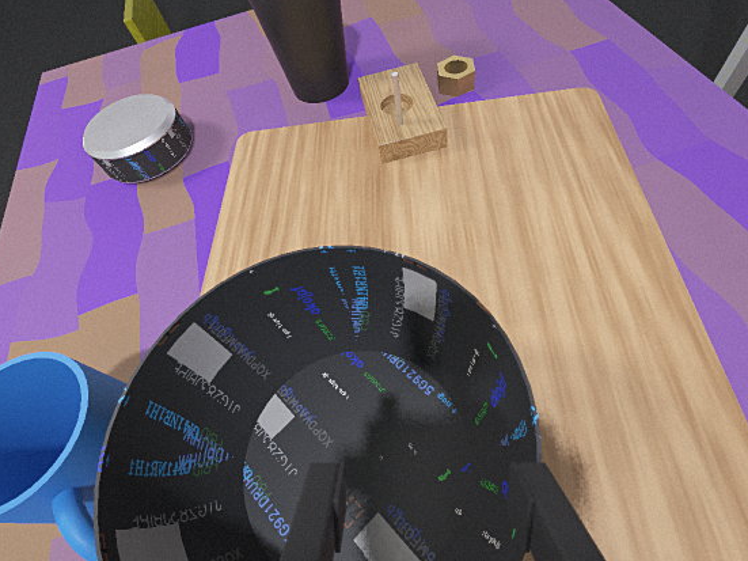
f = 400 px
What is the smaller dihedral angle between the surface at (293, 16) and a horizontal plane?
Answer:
83°
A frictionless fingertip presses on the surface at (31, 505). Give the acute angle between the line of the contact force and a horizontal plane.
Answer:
0°
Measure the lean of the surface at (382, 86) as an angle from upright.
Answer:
90°
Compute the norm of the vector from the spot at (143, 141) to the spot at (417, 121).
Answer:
9.1in
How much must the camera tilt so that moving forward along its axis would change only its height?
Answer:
34°
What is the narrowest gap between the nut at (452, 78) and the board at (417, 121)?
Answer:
0.5in
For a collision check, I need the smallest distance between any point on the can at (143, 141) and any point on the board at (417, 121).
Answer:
6.5in
